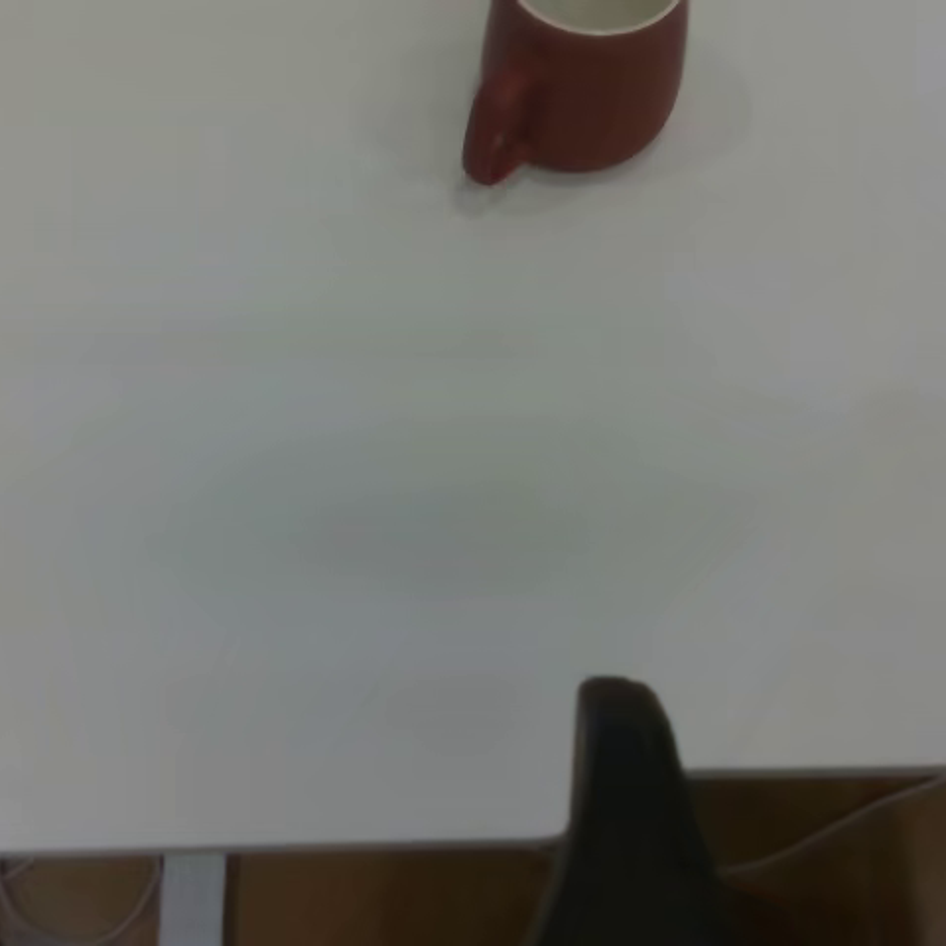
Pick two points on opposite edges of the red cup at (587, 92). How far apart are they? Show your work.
True size: about 9.2 cm
Endpoints: (477, 92), (676, 92)
Apparent size = 676 - 477 = 199 px
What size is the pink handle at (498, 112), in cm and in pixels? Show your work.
True size: about 5.5 cm
Endpoints: (494, 185), (501, 68)
Apparent size = sqrt((501 - 494)^2 + (185 - 68)^2) = 117 px
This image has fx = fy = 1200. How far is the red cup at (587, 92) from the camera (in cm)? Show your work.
Distance = focal length * true size / apparent size = 1200 * 9.2 / 199 = 55.5 cm
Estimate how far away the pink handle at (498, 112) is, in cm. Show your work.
Distance = focal length * true size / apparent size = 1200 * 5.5 / 117 = 56.4 cm
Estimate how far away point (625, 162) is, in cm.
58.6
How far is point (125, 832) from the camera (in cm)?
45.6
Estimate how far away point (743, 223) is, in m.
0.571
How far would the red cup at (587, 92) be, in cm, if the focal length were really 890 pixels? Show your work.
Distance = focal length * true size / apparent size = 890 * 9.2 / 199 = 41.1 cm
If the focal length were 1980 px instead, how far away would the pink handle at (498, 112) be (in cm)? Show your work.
Distance = focal length * true size / apparent size = 1980 * 5.5 / 117 = 93.1 cm
